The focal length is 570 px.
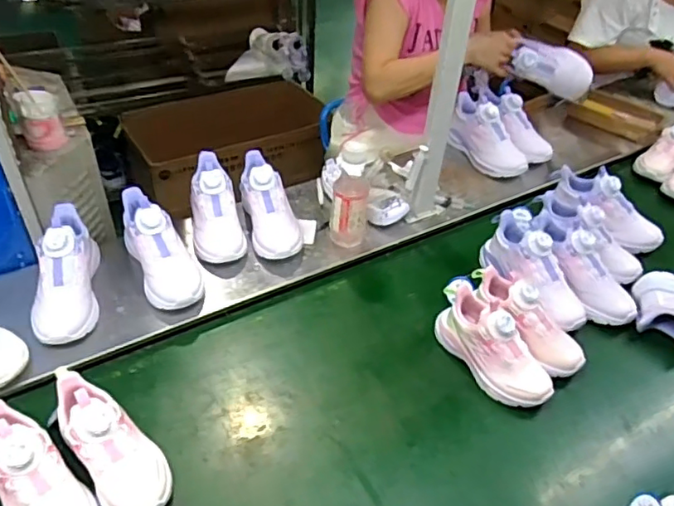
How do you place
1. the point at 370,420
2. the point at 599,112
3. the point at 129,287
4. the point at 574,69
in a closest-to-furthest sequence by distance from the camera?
the point at 370,420 → the point at 129,287 → the point at 574,69 → the point at 599,112

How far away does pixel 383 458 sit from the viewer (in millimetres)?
763

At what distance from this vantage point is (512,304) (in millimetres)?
860

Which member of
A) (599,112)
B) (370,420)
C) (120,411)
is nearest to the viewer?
(120,411)

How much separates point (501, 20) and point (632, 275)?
70.78 inches

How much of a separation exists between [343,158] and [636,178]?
835mm

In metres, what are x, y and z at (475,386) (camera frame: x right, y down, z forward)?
(0.206, 0.200, 0.848)

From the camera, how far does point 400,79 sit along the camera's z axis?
4.207 ft

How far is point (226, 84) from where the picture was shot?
84.34 inches

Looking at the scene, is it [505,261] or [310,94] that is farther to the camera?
[310,94]

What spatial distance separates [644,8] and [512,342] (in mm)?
1163

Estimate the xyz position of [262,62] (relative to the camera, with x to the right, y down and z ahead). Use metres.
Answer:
(-0.279, -0.712, 2.130)

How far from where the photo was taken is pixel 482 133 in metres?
1.25

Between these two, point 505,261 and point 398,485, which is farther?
point 505,261

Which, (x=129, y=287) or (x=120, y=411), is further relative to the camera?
(x=129, y=287)

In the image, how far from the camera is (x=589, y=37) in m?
1.57

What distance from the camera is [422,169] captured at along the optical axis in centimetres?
103.2

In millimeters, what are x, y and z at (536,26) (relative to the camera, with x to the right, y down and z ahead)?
(847, -957, 2411)

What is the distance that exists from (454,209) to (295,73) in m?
1.27

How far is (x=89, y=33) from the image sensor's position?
2163 millimetres

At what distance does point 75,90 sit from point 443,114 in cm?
162.8

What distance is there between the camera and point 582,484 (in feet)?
2.46

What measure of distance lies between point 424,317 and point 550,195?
35.8 cm
